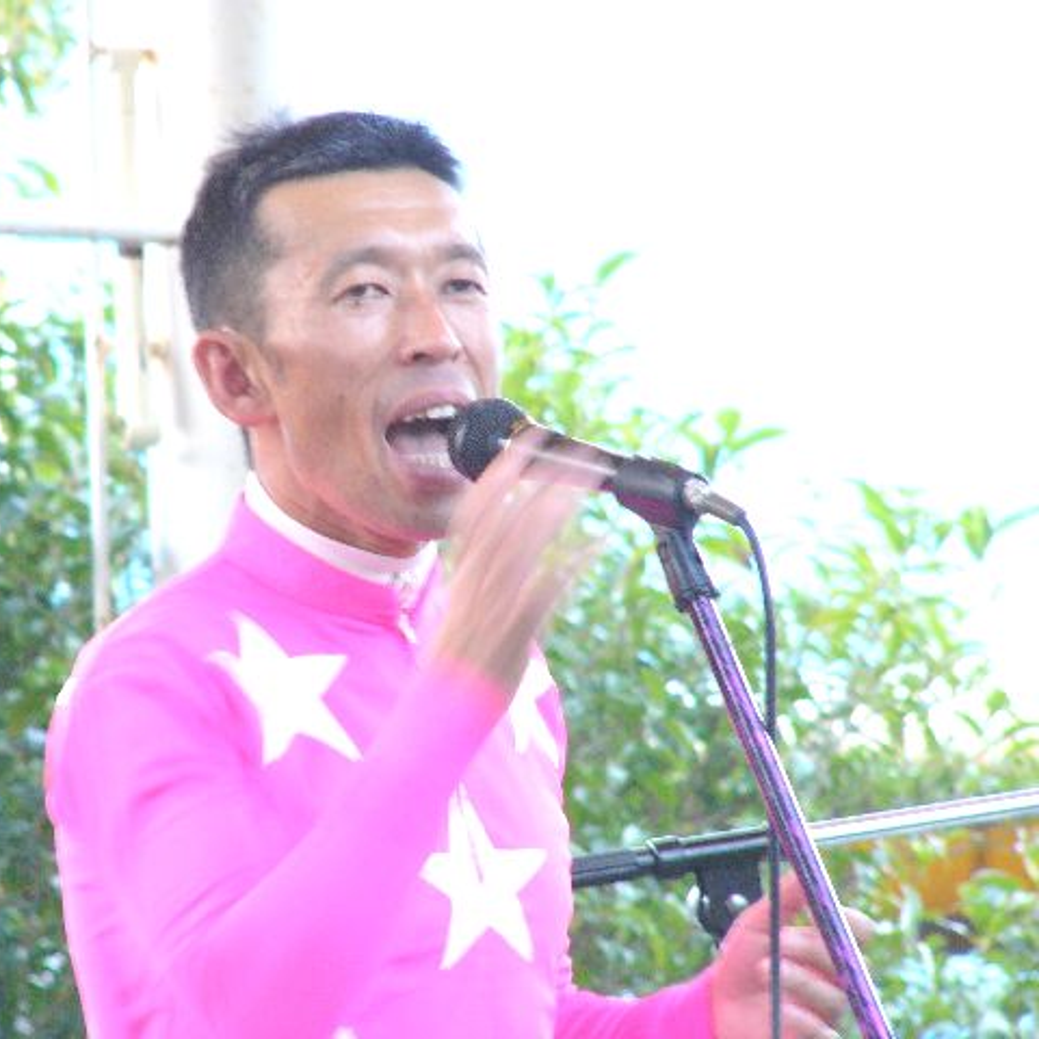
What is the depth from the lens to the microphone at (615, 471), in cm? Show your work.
Edges: (445, 437), (744, 510)
Real size across the line of sight ≈ 17.2 cm
Size in pixels = √((744 - 445)² + (510 - 437)²) = 308 px
Focal length ≈ 15550 px
Distance = focal length · real size / size in pixels = 15550 · 17.2 / 308 = 868.4 cm
